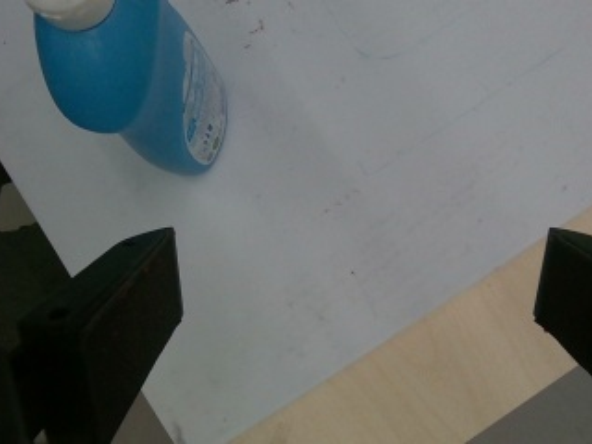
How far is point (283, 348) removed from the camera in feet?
1.08

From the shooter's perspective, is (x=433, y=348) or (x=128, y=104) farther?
(x=433, y=348)

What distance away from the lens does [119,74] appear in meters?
0.18

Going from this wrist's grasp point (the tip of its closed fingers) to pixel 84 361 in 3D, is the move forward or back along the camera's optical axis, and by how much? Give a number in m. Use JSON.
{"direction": "back", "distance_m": 0.051}

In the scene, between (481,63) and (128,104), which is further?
(481,63)

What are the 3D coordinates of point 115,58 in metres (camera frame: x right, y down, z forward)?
(-0.077, -0.070, 0.177)

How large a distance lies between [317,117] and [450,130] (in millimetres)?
113

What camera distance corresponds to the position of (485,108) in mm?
333

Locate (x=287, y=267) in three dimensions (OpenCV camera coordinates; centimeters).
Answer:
(-0.6, 3.7, 33.3)

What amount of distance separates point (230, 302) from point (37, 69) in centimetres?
25.4

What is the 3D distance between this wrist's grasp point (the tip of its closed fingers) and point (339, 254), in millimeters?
222

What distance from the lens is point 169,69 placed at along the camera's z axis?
210 mm

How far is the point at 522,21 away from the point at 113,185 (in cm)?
37.6

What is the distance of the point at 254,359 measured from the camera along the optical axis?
33.1 centimetres

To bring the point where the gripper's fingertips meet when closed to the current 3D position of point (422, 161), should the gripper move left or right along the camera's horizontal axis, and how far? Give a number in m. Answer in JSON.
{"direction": "right", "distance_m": 0.092}

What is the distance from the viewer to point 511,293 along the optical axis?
34.2 cm

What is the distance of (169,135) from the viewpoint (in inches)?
9.69

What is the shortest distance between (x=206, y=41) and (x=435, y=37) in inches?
7.70

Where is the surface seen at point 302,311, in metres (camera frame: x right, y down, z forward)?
(0.006, 0.074, 0.331)

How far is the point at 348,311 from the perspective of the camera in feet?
1.08

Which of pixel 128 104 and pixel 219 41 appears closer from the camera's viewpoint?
pixel 128 104

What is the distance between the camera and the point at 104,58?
0.17 metres

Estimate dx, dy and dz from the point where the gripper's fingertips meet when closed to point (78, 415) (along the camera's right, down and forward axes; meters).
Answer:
(-0.049, 0.023, -0.049)

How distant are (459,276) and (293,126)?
187 mm
